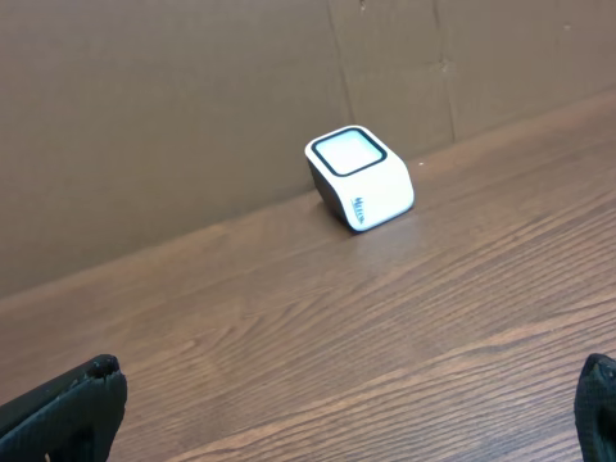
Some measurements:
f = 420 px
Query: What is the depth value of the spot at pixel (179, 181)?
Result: I'd say 62.4 cm.
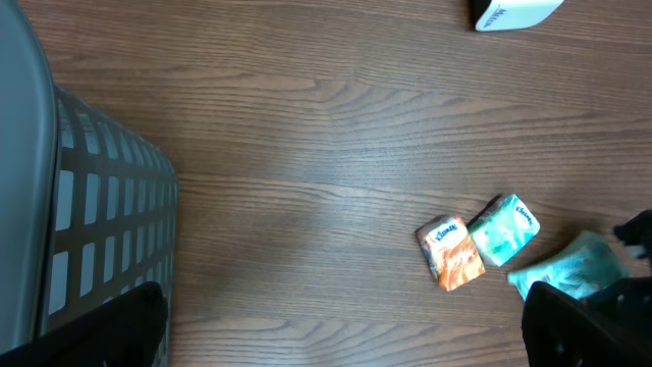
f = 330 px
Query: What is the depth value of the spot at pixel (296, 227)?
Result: I'd say 39.1 cm.
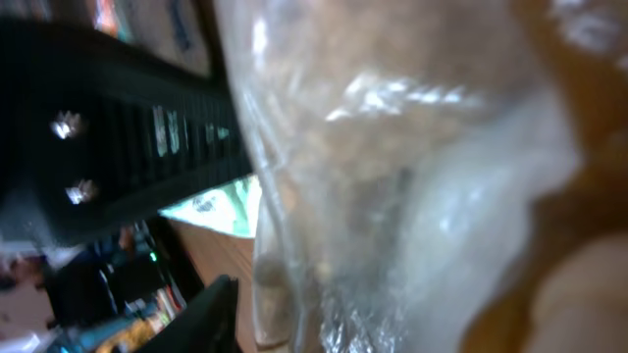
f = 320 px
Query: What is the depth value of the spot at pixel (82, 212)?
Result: I'd say 9.6 cm.
